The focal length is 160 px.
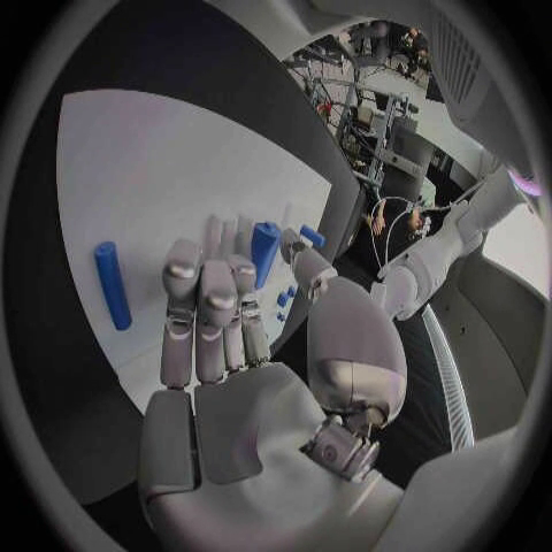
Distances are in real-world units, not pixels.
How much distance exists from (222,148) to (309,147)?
0.14m

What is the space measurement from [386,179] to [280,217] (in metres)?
1.29

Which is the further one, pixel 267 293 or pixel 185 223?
pixel 267 293

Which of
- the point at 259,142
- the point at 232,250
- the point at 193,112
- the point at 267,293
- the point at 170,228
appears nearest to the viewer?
the point at 193,112

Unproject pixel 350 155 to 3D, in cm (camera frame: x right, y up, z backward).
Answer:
(65.5, 79.6, -105.1)

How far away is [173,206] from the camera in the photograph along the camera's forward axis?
0.311 feet

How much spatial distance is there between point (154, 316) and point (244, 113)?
163mm

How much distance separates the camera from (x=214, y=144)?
0.319 feet

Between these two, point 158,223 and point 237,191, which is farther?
point 237,191

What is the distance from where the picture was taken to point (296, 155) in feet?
0.57

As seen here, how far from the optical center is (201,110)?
7.8cm

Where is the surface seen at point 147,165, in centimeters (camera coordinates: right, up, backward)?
(-7.7, 5.5, -6.9)

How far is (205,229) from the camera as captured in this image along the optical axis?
125 millimetres

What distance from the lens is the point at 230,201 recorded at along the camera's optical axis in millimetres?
134

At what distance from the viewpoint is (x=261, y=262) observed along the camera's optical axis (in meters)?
0.16

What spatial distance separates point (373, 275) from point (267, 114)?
120.29 inches

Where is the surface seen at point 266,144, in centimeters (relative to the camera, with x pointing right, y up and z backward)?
(-0.5, 10.4, -13.3)

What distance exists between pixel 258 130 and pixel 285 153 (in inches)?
1.95

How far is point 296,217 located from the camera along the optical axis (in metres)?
0.24

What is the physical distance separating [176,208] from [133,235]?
35 millimetres

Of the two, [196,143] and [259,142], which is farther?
[259,142]

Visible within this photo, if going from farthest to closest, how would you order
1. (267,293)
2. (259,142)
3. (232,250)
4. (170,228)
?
(267,293), (232,250), (259,142), (170,228)

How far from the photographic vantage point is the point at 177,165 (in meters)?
0.08
